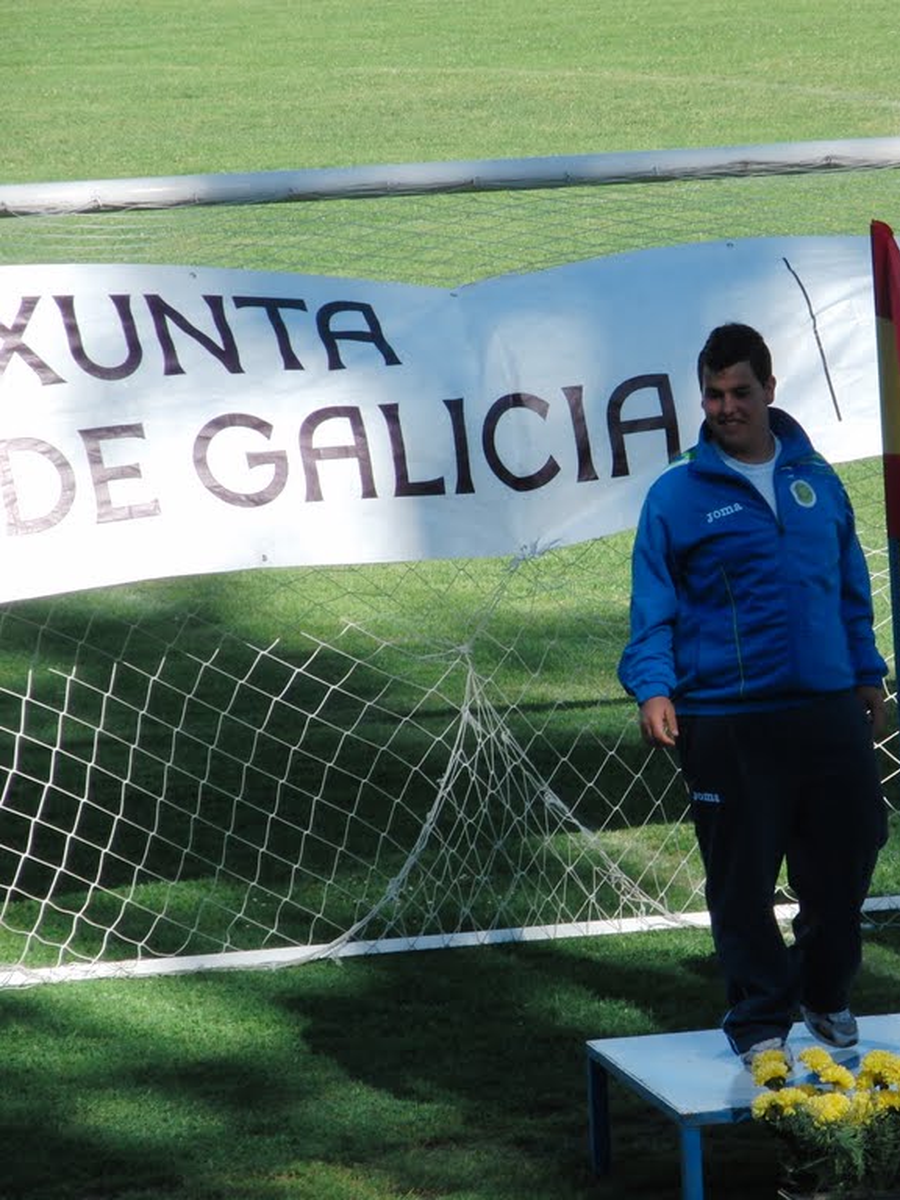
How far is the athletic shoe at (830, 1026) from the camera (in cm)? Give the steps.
Opposite edges: (804, 1024), (857, 1024)
True span parallel to the image plane ≈ 12.9 cm
Span in pixels = 857 - 804 = 53 px
Focal length ≈ 9880 px
Depth = focal length · true span / span in pixels = 9880 · 12.9 / 53 = 2404.8 cm
